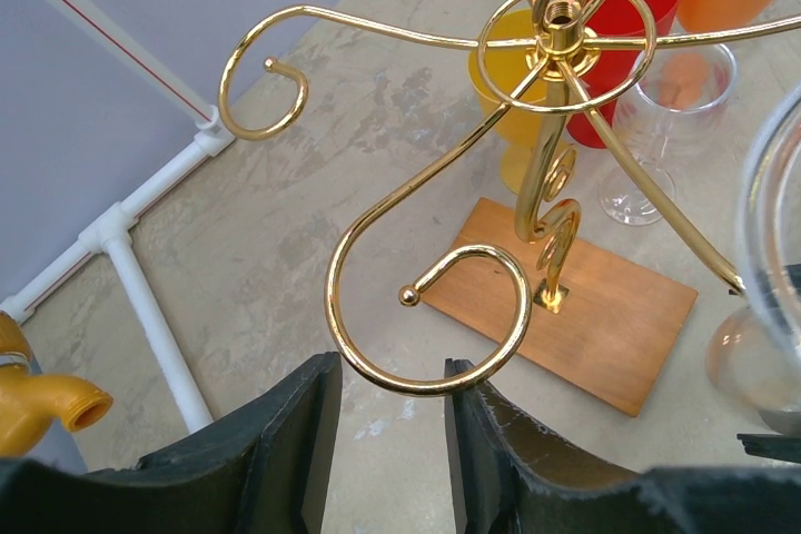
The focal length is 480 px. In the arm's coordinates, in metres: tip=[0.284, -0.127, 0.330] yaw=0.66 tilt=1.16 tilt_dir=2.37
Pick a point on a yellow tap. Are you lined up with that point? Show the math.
Yellow tap: pixel (10, 401)
Going straight down, the gripper lands at: (503, 395)
Gap right in the picture ≈ -0.180 m
Gap up in the picture ≈ -0.015 m
Picture right, in the arm's axes = (cos(yaw), sin(yaw)) = (cos(0.66), sin(0.66)) = (0.790, 0.613)
Picture up, in the arm's axes = (-sin(yaw), cos(yaw)) = (-0.613, 0.790)
Move = gap right × picture right + gap up × picture up = -0.180 × (0.790, 0.613) + (-0.015) × (-0.613, 0.790) = (-0.133, -0.122) m
Target = tip + move = (0.284, -0.127) + (-0.133, -0.122) = (0.151, -0.249) m
Distance to move = √((-0.133)² + (-0.122)²) = 0.180 m
Lined up (within 0.02 m)? 0.180 ≥ 0.02, so no
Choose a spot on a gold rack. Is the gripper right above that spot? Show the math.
Gold rack: pixel (563, 49)
Going straight down, the gripper lands at: (503, 395)
Gap right in the picture ≈ 0.059 m
Gap up in the picture ≈ 0.094 m
Picture right, in the arm's axes = (cos(yaw), sin(yaw)) = (cos(0.66), sin(0.66)) = (0.790, 0.613)
Picture up, in the arm's axes = (-sin(yaw), cos(yaw)) = (-0.613, 0.790)
Move = gap right × picture right + gap up × picture up = 0.059 × (0.790, 0.613) + 0.094 × (-0.613, 0.790) = (-0.011, 0.110) m
Target = tip + move = (0.284, -0.127) + (-0.011, 0.110) = (0.273, -0.017) m
Distance to move = √((-0.011)² + 0.110²) = 0.111 m
Lined up (within 0.02 m)? 0.111 ≥ 0.02, so no
